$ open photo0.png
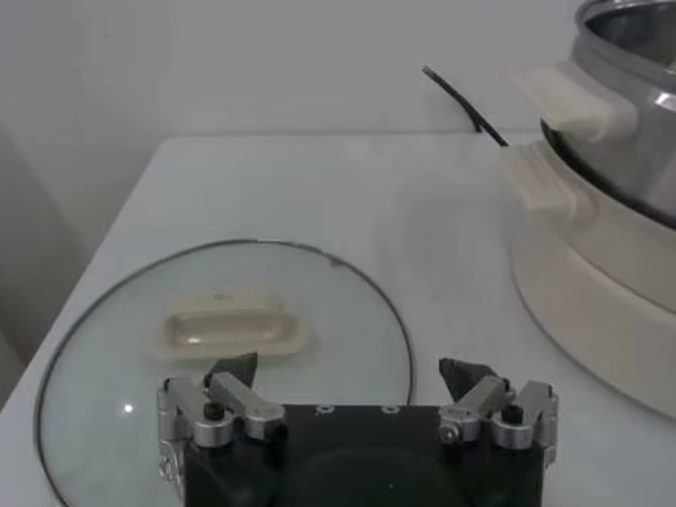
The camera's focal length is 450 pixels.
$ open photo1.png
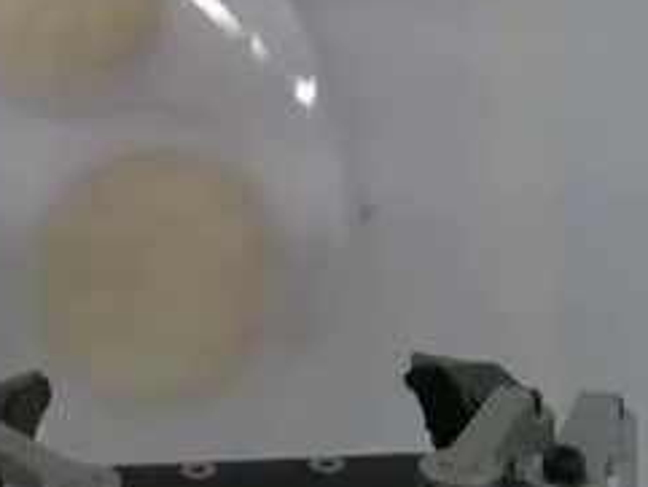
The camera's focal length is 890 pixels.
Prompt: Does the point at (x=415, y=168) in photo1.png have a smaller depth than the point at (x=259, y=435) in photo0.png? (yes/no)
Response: no

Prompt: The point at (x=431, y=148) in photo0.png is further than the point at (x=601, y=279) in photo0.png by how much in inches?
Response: 12.1in

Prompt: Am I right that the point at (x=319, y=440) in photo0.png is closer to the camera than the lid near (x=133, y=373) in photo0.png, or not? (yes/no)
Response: yes

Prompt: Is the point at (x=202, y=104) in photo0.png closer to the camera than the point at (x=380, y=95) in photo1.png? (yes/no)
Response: no

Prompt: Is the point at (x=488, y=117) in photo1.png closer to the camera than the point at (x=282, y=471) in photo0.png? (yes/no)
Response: no

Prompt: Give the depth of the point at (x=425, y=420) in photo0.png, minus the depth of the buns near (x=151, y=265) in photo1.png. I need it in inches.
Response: -6.3in

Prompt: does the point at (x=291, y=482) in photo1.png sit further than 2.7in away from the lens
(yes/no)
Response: yes

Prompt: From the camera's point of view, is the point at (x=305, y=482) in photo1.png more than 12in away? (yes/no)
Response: no

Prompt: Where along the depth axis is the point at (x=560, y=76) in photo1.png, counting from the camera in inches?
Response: 17.3in

